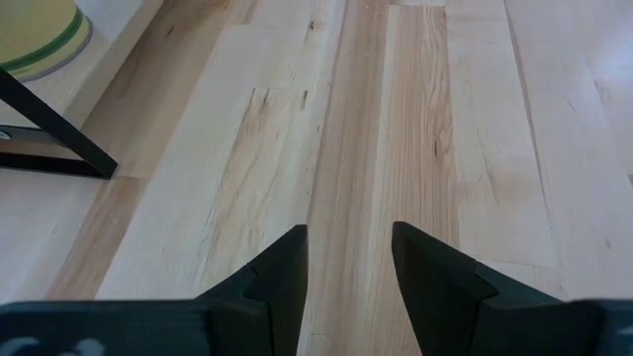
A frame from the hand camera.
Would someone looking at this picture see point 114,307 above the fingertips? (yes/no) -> no
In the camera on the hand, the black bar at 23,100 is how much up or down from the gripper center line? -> 4.1cm up
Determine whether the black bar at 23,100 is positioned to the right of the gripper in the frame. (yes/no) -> no
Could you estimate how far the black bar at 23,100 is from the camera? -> 14.0cm
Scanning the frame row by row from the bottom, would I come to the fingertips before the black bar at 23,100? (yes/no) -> yes
